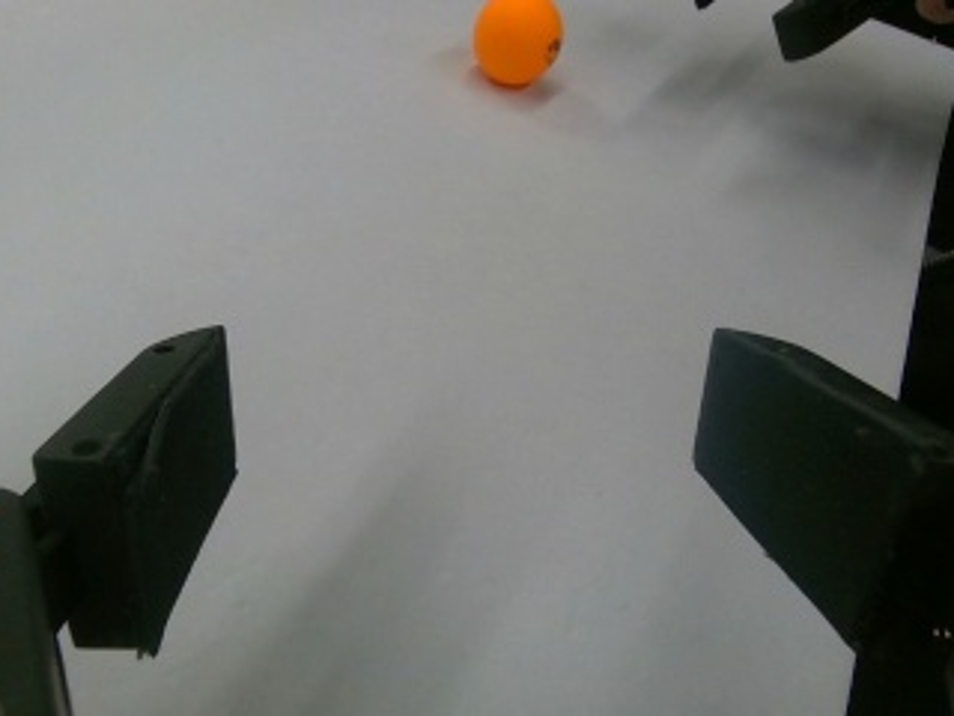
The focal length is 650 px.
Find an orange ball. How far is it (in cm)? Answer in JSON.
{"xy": [508, 58], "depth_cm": 28.6}
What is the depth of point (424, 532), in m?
0.160
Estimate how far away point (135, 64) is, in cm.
27.2
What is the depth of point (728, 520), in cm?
17.4
